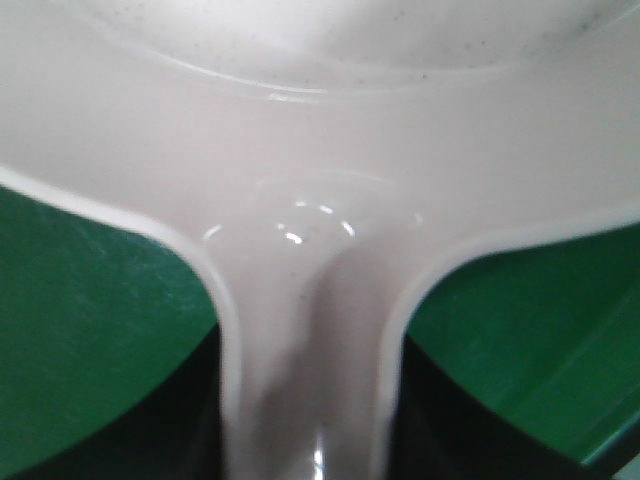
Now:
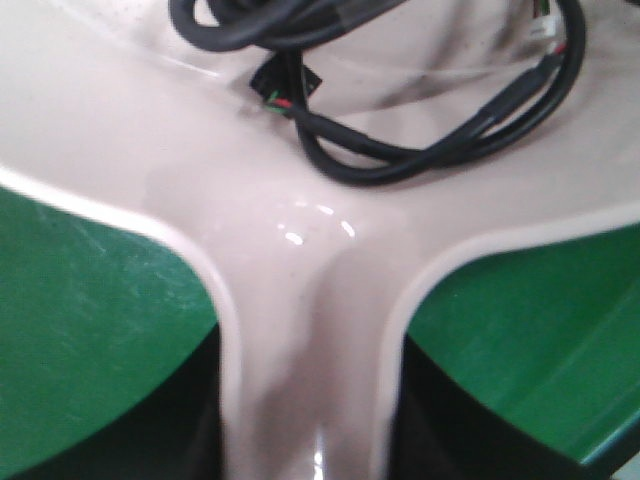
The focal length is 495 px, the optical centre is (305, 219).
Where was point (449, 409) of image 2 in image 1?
on the gripper
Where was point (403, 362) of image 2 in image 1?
on the gripper
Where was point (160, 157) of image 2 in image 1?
[156, 149]
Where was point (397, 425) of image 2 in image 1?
on the gripper
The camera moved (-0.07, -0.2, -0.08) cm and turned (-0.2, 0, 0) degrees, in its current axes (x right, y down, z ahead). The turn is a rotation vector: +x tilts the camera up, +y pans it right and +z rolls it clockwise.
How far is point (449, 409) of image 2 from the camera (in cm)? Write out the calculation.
Match in image 1: it moves with the camera, so can't triangulate
Estimated depth ≈ 7.6 cm
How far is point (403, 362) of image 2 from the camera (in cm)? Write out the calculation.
Match in image 1: it moves with the camera, so can't triangulate
Estimated depth ≈ 9.0 cm
